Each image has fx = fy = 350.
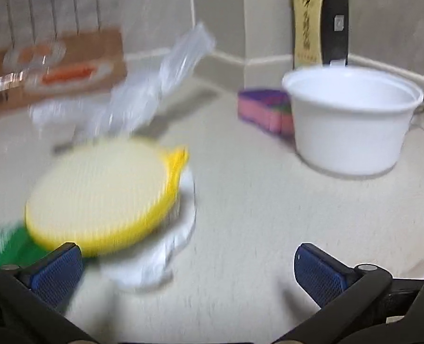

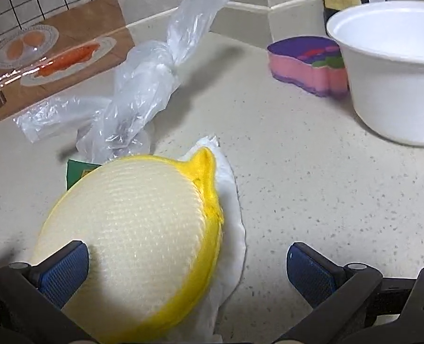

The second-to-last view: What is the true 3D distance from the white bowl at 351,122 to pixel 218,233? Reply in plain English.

Around 145mm.

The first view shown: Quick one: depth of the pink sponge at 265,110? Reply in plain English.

415mm, roughly.

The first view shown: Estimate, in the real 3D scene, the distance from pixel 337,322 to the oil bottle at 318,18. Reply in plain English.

Just about 477mm.

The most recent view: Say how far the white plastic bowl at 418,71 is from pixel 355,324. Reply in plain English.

My estimate is 174mm.

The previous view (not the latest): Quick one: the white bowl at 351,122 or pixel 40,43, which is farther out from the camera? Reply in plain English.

My answer is pixel 40,43.

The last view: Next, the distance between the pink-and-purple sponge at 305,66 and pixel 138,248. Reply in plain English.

I get 247mm.

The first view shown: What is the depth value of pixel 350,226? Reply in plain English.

Somewhere near 261mm.

